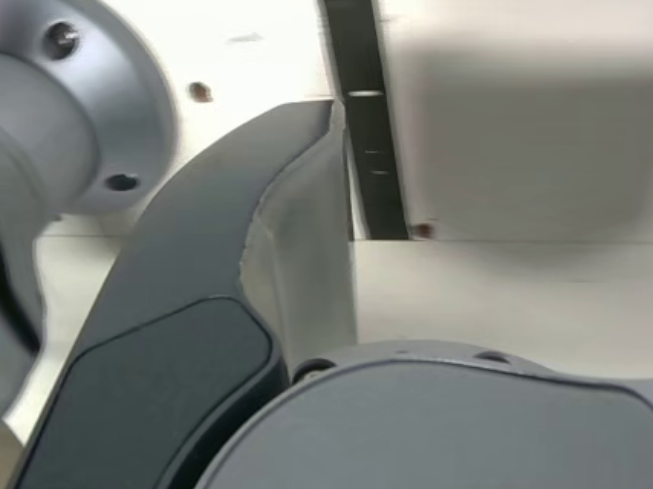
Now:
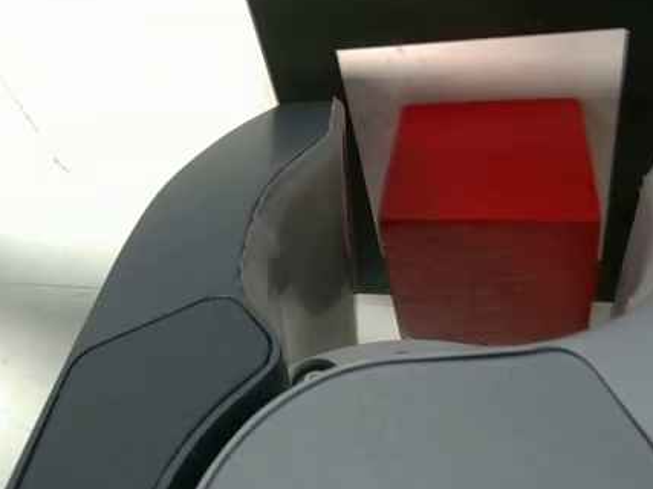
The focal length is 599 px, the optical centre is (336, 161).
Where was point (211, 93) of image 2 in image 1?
out of view
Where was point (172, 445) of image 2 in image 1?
on the gripper
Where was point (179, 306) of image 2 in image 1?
on the gripper
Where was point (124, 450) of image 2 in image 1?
on the gripper
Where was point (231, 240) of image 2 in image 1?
on the gripper
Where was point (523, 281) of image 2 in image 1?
out of view
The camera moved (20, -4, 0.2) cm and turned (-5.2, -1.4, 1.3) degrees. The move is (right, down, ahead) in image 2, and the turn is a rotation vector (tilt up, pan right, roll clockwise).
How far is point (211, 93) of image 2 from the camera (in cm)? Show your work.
In image 1: out of view, so can't triangulate
Depth by eye ~ 15.4 cm
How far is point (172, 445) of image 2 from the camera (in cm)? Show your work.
In image 1: it moves with the camera, so can't triangulate
Depth by eye ~ 6.1 cm
